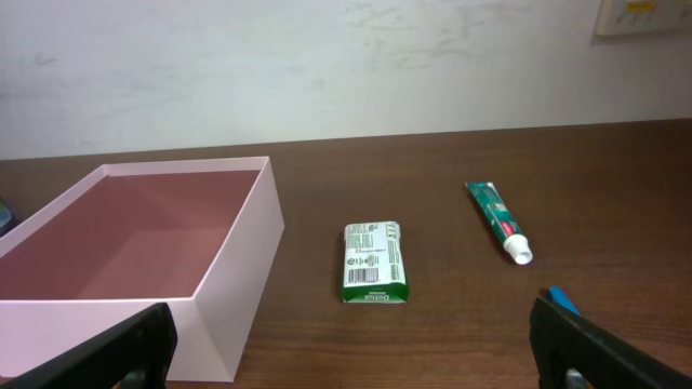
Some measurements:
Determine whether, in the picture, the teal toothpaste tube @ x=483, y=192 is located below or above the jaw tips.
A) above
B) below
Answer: A
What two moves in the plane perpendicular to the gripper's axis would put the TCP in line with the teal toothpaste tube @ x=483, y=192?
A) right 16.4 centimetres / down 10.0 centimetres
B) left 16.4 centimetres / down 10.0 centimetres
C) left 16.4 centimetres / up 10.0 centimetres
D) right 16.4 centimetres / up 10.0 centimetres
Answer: A
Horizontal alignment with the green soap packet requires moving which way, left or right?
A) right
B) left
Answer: A
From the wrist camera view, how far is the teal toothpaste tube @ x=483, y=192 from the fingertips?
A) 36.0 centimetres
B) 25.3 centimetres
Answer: A
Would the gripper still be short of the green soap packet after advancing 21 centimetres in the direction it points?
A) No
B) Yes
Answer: A
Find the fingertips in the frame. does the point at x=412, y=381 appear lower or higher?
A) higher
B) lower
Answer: B
